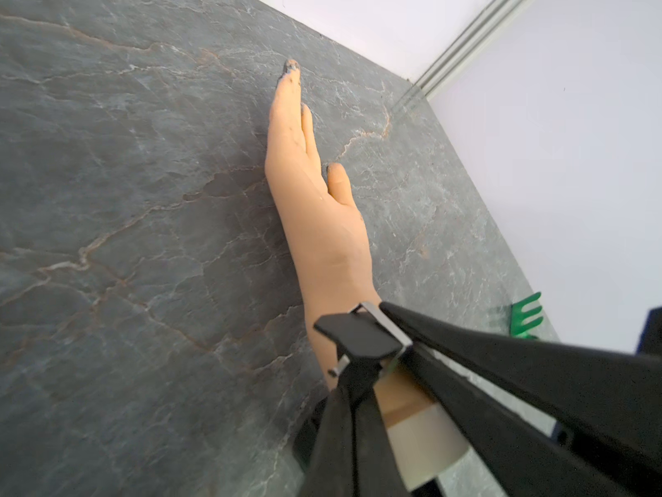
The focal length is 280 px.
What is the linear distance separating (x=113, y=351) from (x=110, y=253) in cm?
4.1

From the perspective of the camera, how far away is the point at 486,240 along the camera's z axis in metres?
0.45

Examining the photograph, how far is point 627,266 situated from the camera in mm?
425

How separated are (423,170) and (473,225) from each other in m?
0.12

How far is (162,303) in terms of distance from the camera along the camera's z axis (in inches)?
5.27

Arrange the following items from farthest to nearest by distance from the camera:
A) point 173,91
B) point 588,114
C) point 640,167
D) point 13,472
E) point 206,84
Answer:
point 588,114, point 640,167, point 206,84, point 173,91, point 13,472

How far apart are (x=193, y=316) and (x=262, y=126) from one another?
150 mm

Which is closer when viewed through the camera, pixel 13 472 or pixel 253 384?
pixel 13 472

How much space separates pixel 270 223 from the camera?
7.52 inches

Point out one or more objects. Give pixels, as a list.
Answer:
- metal buckle (362, 335)

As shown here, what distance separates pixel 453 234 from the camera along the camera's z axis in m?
0.37

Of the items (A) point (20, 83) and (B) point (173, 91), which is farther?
(B) point (173, 91)

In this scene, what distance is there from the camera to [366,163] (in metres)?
0.31

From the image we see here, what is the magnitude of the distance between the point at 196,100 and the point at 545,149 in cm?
55.8

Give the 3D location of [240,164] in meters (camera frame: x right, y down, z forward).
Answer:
(-0.062, -0.055, 0.196)

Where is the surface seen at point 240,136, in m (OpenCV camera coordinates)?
(-0.066, -0.076, 0.206)

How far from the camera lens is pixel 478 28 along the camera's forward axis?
0.51m

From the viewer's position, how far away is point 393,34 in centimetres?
45.4
